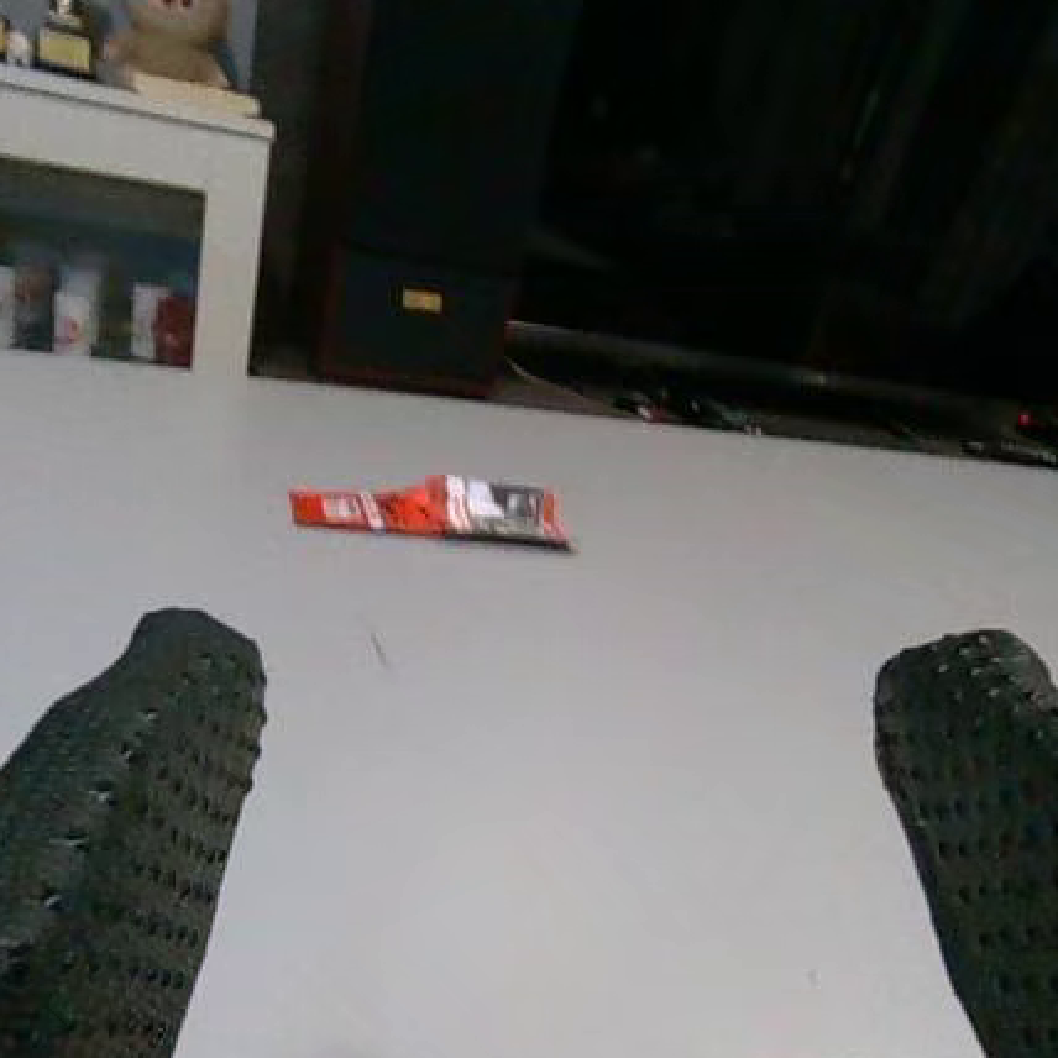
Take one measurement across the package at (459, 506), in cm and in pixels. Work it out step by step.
Real size ≈ 13.9 cm
Opposite edges: (293, 493), (556, 515)
Size in the image = sqrt((556 - 293)^2 + (515 - 493)^2) = 264 px
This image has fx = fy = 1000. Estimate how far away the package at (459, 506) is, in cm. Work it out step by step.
Depth = focal length * real size / size in the image = 1000 * 13.9 / 264 = 52.7 cm
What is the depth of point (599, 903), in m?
0.270
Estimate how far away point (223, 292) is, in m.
1.072
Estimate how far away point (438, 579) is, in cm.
45.0
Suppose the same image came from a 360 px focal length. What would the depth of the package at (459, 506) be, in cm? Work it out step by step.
Depth = focal length * real size / size in the image = 360 * 13.9 / 264 = 19.0 cm
